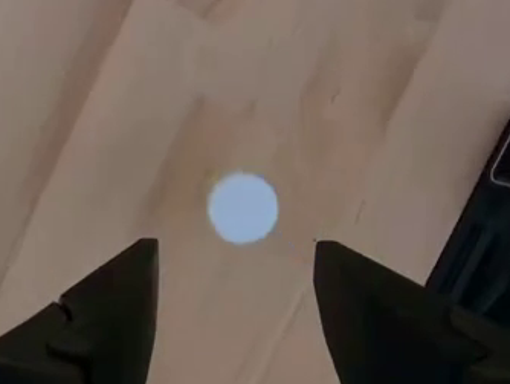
The white-capped bottle measures 27 mm across.
The depth of the white-capped bottle is 183 mm.
